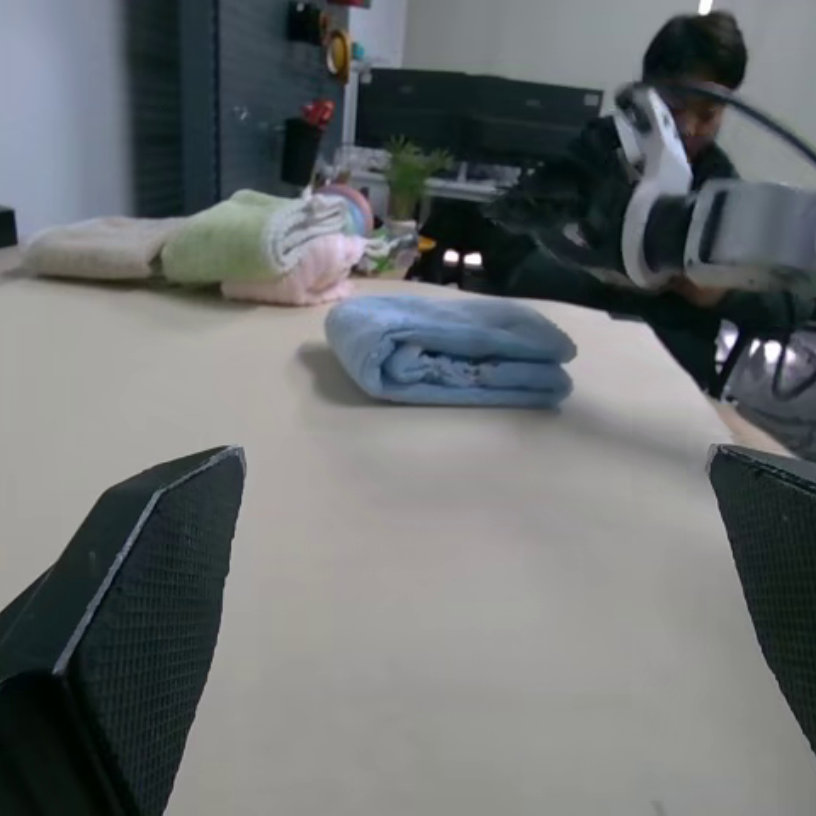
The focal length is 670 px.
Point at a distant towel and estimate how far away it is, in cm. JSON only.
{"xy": [454, 347], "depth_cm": 43.0}
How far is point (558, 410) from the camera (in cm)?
43.9
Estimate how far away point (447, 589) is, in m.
0.25
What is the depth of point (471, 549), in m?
0.27
